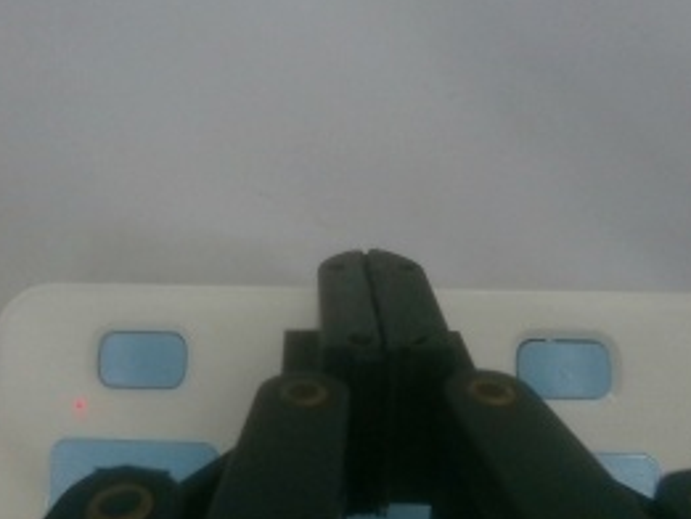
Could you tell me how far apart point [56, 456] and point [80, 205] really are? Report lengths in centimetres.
6.8 centimeters

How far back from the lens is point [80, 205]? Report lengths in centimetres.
15.0 centimeters

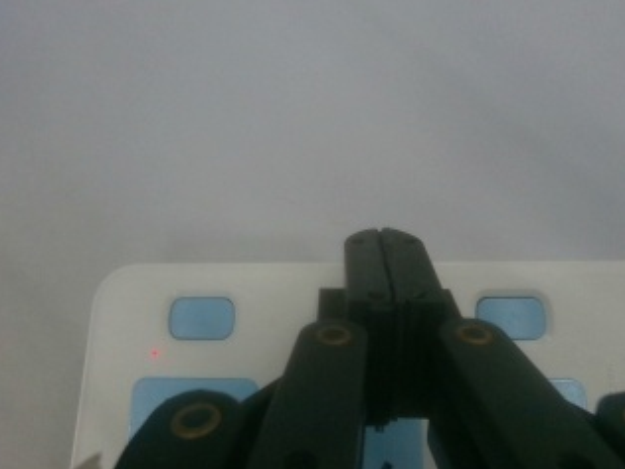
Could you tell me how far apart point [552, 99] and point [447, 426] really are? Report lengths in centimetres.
14.1 centimeters

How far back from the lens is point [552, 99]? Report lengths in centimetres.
15.8 centimeters

